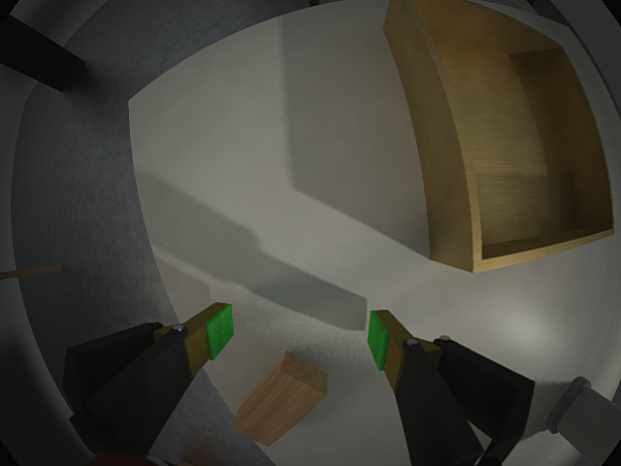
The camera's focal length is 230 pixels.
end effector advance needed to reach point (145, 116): 1.6 cm.
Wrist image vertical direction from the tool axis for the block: Down.
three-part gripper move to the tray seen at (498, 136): Right 14.2 cm / up 12.3 cm / forward 0.3 cm.
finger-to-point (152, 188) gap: 13.9 cm.
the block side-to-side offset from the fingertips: Left 1.1 cm.
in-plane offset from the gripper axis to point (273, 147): Left 1.7 cm / up 10.5 cm.
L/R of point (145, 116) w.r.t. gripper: Left.
